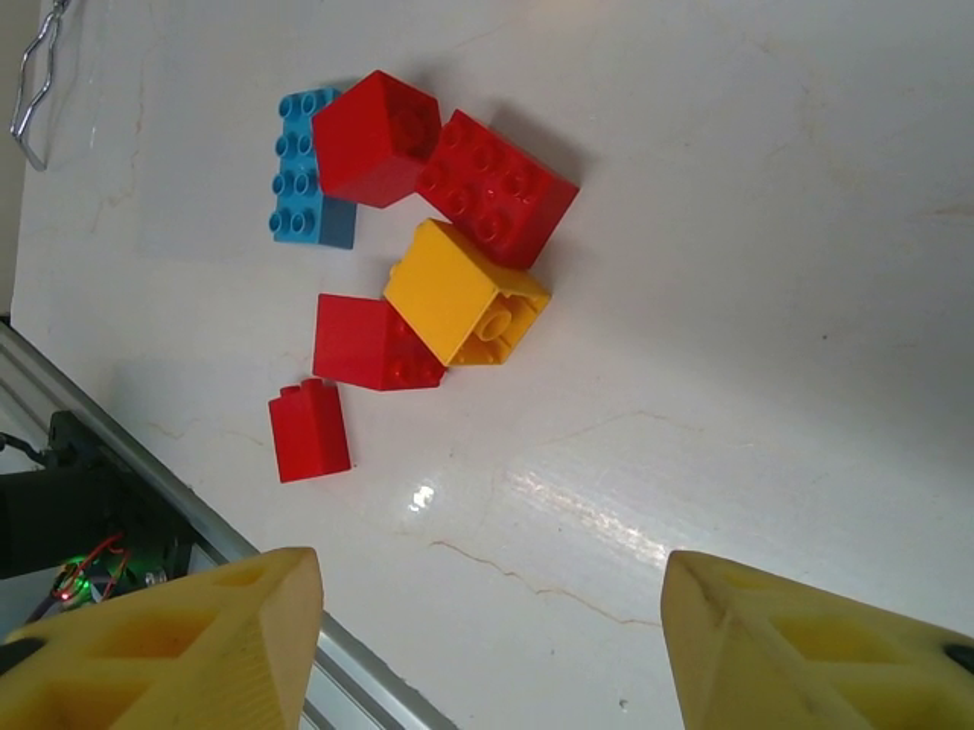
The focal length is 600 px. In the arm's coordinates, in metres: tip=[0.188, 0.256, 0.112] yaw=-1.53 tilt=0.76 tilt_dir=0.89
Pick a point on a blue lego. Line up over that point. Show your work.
Blue lego: at (305, 169)
Where the gripper would land: (691, 482)
Error right in the image ≈ -0.153 m
Error up in the image ≈ 0.116 m
Image right, in the arm's axes = (cos(yaw), sin(yaw)) = (cos(-1.53), sin(-1.53)) = (0.041, -0.999)
Image up, in the arm's axes = (-sin(yaw), cos(yaw)) = (0.999, 0.041)
Move = error right × image right + error up × image up = -0.153 × (0.041, -0.999) + 0.116 × (0.999, 0.041) = (0.110, 0.158) m
New position = tip + move = (0.188, 0.256) + (0.110, 0.158) = (0.298, 0.414) m
Distance to move = √(0.110² + 0.158²) = 0.193 m
Lined up before the move (within 0.02 m)? 0.193 ≥ 0.02, so no
